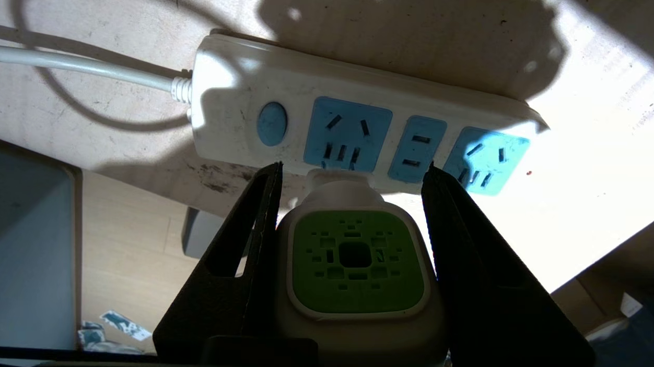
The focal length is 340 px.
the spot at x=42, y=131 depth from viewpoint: 0.19m
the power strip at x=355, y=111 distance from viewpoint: 0.15m
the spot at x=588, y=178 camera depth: 0.20m
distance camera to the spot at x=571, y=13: 0.15m
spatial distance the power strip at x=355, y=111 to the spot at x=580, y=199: 0.16m
